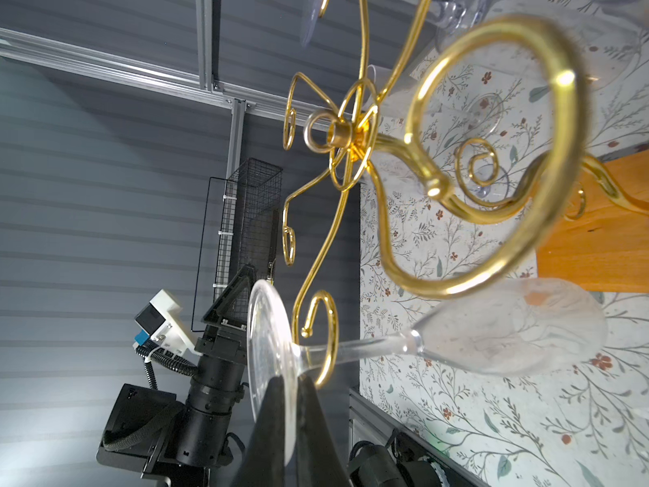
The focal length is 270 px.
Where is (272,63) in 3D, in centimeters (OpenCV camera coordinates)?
(-13.3, -42.0, 65.8)

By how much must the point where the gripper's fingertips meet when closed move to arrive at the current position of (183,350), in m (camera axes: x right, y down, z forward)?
(-0.158, 0.072, 0.218)

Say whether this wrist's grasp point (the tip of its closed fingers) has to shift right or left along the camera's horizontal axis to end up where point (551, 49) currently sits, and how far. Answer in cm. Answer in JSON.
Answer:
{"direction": "right", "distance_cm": 4.7}

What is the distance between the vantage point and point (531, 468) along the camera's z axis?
36.2 centimetres

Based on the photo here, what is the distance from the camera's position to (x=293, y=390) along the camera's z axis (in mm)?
90

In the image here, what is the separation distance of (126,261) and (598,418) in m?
0.804

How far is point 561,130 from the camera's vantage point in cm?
4.4

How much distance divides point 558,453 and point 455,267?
23.5 cm

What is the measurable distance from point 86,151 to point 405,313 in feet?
2.671

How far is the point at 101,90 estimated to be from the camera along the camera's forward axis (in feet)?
2.041

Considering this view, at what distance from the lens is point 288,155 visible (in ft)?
2.610

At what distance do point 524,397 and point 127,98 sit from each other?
3.164 feet

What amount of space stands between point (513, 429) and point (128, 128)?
0.925 meters

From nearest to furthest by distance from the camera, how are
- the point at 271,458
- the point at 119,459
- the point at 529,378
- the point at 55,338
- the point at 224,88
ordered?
the point at 271,458, the point at 119,459, the point at 529,378, the point at 55,338, the point at 224,88

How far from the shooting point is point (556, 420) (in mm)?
344

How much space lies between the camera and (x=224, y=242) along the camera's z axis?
672 mm

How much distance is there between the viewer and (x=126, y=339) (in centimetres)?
57.5

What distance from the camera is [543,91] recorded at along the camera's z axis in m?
0.385

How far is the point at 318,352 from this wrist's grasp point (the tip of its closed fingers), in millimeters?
29

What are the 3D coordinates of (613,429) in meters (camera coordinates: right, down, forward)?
(0.275, 0.167, 0.304)

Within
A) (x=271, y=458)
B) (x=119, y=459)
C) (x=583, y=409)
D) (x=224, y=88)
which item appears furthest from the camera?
(x=224, y=88)

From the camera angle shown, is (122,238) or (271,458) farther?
(122,238)

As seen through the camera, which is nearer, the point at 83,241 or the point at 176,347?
the point at 176,347

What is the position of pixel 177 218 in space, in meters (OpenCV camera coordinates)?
(-0.376, -0.059, 0.653)

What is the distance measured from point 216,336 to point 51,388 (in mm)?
538

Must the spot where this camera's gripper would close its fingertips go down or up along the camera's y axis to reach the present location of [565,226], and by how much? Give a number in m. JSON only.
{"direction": "up", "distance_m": 0.066}

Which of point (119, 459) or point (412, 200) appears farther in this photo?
point (412, 200)
